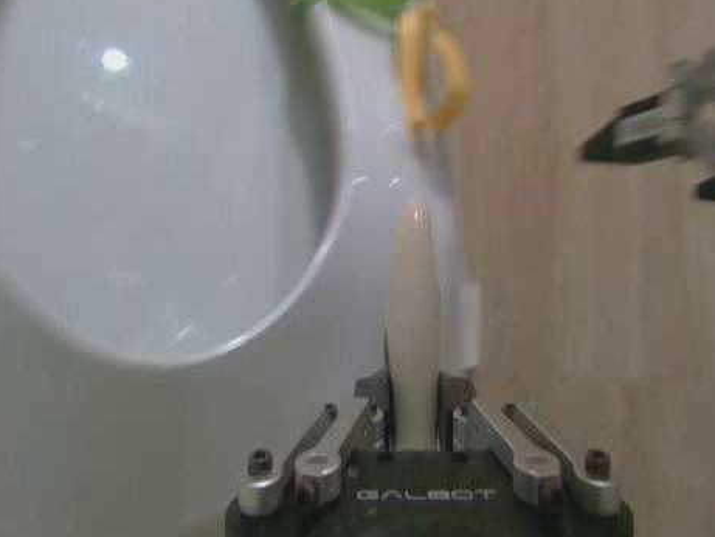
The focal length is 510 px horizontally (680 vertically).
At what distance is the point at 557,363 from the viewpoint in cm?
64.0

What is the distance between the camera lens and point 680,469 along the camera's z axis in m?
0.527

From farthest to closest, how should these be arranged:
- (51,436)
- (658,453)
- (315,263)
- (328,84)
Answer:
(658,453)
(328,84)
(315,263)
(51,436)

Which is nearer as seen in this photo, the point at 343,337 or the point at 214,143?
the point at 343,337

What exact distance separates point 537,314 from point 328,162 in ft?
1.239

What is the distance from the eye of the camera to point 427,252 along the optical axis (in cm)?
19.1

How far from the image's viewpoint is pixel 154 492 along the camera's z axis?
0.253m

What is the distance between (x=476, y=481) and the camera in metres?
0.123

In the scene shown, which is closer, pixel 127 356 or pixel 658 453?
pixel 127 356

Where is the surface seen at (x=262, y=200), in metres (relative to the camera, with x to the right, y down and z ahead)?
(-0.066, -0.036, 0.353)

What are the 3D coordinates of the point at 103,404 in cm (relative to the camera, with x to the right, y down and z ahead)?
(-11.1, 4.4, 23.0)

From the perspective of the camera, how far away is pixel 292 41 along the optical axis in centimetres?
36.6

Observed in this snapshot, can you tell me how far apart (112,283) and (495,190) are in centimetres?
52.5

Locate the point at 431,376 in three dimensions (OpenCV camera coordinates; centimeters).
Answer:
(2.7, 2.9, 18.1)

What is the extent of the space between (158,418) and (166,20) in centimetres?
20.3

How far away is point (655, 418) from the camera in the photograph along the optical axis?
0.549 m

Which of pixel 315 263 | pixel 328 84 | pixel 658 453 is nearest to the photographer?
pixel 315 263

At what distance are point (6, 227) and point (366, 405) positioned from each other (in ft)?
0.706

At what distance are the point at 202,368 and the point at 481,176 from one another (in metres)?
0.547

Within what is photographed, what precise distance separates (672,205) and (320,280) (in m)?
0.454

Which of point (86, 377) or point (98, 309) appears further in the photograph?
point (98, 309)

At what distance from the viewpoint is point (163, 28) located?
335mm

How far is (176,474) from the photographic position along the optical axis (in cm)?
25.5
